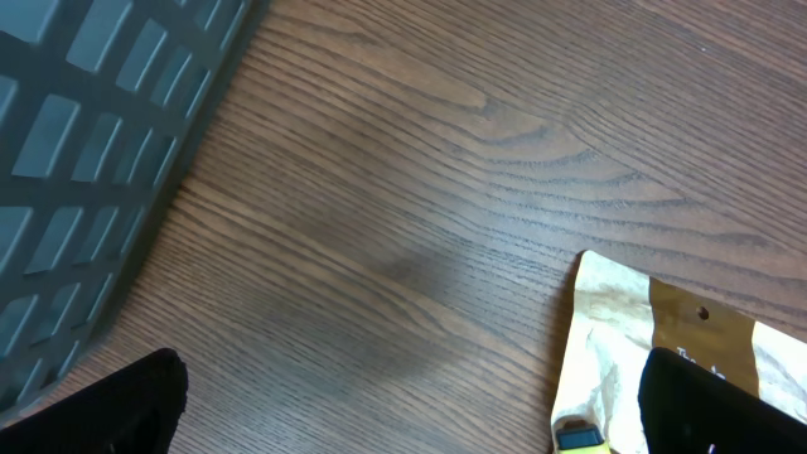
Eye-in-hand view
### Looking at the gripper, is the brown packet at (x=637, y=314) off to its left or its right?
Right

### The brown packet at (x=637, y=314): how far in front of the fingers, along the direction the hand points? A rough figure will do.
4 inches

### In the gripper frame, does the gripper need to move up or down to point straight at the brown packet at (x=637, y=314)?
Down

